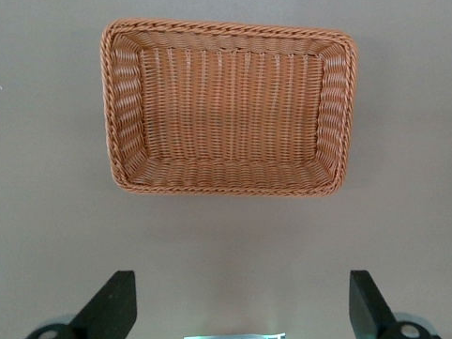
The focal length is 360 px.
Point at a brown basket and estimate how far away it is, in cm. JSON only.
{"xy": [220, 108], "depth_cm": 56.2}
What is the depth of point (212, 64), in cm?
54.1
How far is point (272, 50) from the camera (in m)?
0.53
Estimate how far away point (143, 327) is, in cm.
66.7
